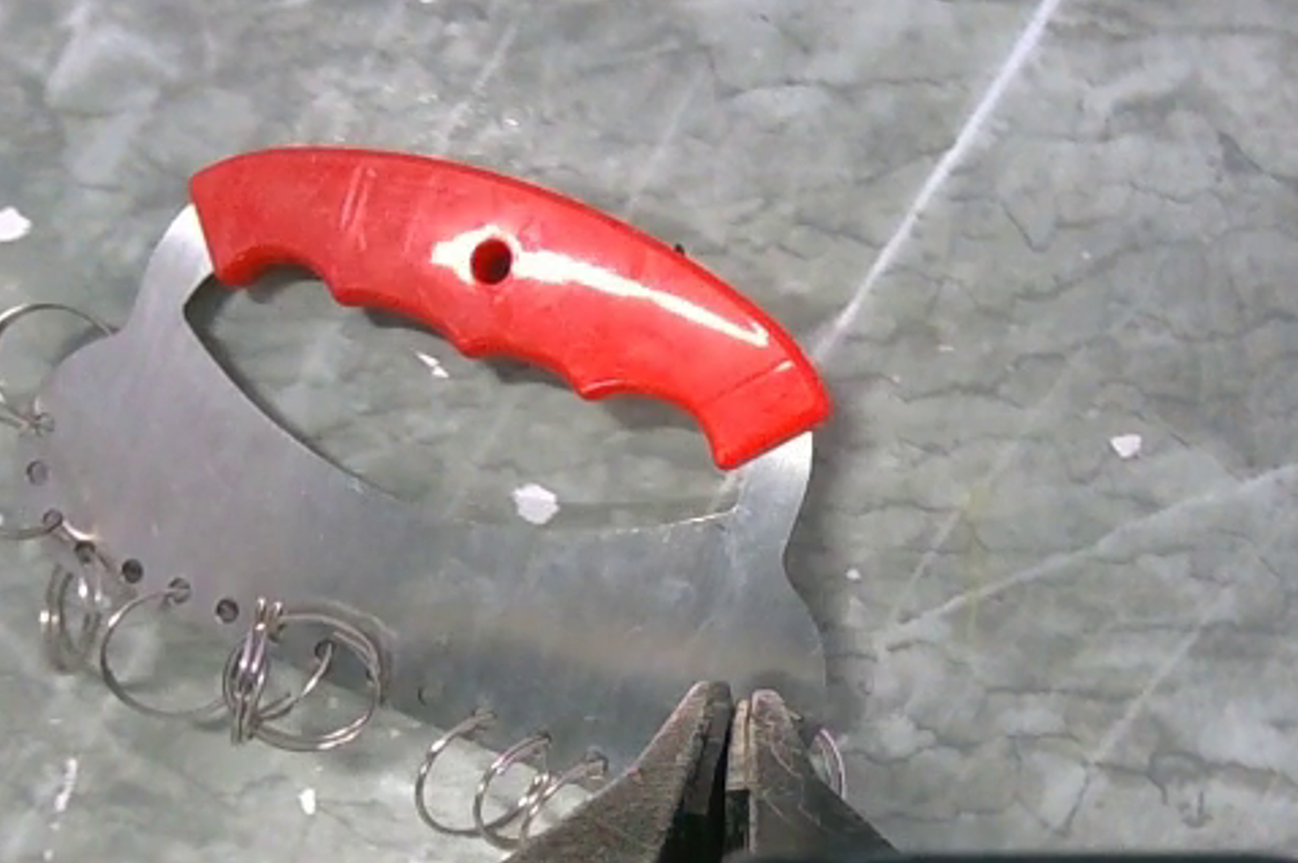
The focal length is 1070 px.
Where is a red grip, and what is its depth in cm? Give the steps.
Position in the image: (495, 261)
Opposite edges: (205, 169), (827, 399)
Apparent size = sqrt((827 - 205)**2 + (399 - 169)**2) = 663 px
Real size ~ 11.2 cm
Depth = focal length * real size / apparent size = 1070 * 11.2 / 663 = 18.1 cm
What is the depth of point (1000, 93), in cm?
16.9
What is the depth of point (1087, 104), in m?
0.17
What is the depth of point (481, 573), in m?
0.18
